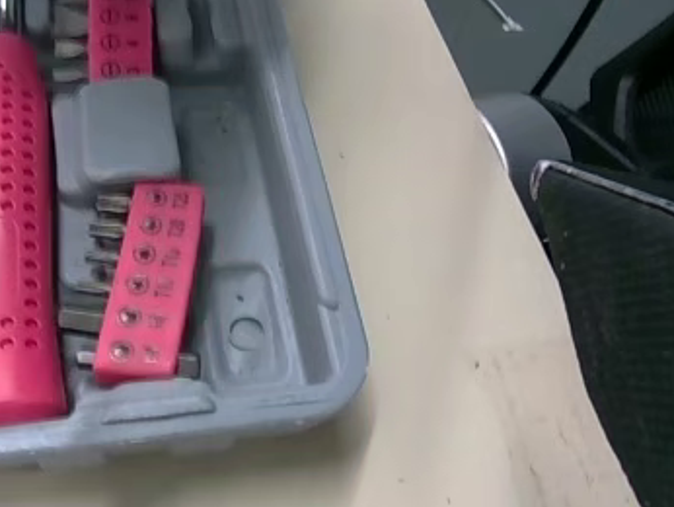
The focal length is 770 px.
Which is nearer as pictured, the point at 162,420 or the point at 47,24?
the point at 162,420

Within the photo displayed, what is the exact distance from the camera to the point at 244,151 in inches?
7.50

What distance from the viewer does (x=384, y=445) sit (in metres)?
0.165

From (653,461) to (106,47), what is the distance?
152 mm

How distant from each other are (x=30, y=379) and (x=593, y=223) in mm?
103

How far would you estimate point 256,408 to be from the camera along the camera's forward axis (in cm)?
14.8

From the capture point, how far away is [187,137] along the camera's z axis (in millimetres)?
191

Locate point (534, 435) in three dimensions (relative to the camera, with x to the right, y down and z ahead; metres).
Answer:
(0.042, 0.039, 0.173)

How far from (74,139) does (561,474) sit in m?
0.131

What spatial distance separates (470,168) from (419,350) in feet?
0.198

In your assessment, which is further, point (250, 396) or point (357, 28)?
point (357, 28)

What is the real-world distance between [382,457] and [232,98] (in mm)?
99

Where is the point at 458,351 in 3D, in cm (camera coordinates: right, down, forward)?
(2.7, 2.2, 18.1)

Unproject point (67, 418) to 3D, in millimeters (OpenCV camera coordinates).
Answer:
(-52, 32, 142)

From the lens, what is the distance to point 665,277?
7.9 centimetres

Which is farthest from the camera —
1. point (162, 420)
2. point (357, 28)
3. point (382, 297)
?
point (357, 28)

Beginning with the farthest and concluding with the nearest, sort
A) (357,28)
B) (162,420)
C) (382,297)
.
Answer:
(357,28) > (382,297) > (162,420)

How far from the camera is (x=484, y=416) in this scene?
0.174 meters

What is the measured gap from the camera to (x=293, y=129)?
18.5 cm

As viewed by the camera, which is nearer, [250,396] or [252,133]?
[250,396]

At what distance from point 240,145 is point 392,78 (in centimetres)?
6.2

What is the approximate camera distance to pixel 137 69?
18.2 centimetres

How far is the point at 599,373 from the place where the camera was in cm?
9.1
